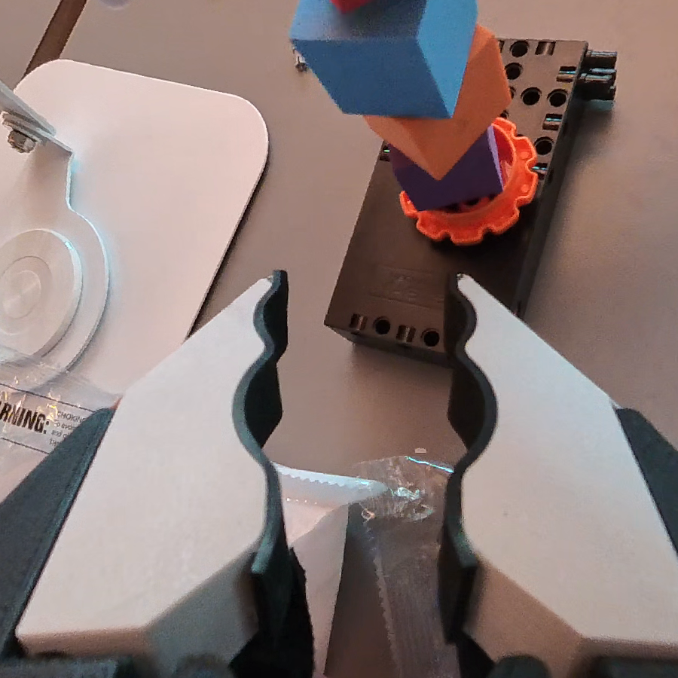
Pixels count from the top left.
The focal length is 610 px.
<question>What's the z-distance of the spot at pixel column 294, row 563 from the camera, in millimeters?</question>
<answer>About 176 mm.</answer>
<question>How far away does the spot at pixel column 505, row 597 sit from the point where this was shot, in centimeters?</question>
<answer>Its depth is about 6.6 cm.</answer>
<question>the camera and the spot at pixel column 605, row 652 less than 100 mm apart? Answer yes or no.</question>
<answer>yes</answer>
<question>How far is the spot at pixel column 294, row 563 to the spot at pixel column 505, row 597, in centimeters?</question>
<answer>approx 12.0 cm</answer>
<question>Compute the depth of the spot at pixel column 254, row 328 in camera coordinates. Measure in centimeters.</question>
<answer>It's roughly 11.3 cm from the lens.</answer>
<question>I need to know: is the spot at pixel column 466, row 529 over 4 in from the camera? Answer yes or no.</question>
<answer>no</answer>
